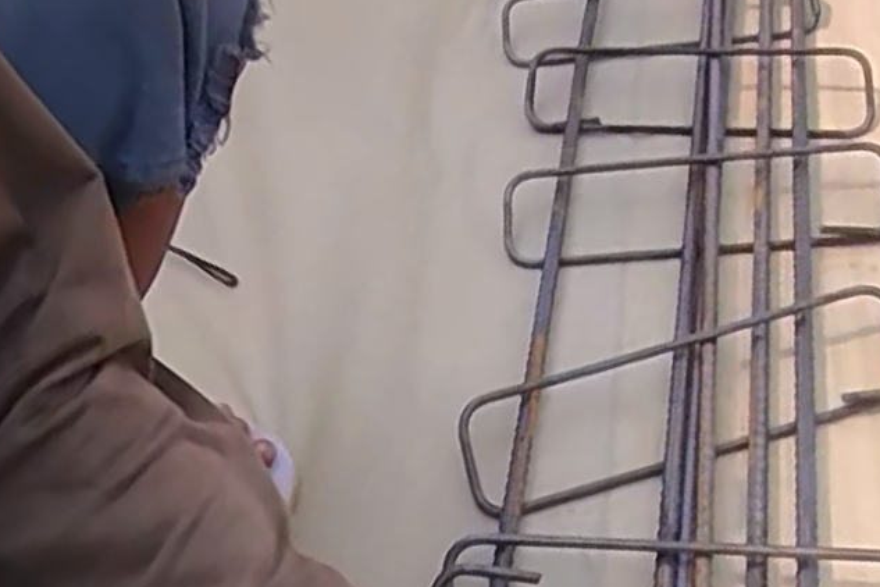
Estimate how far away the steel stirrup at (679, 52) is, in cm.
84.3
